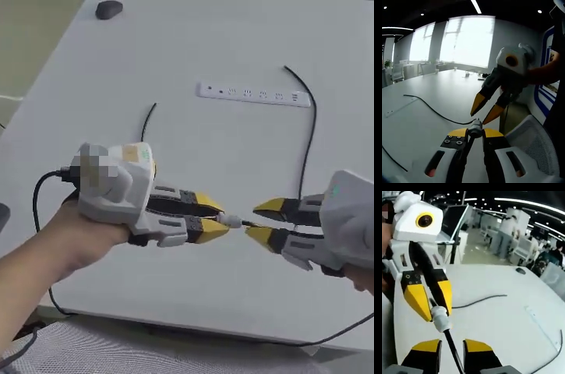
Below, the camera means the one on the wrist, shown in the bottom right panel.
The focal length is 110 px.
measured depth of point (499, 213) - 4.9 m
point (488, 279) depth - 0.7 m
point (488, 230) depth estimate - 4.4 m
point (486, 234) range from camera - 4.5 m
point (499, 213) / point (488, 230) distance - 1.6 m
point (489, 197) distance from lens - 4.3 m
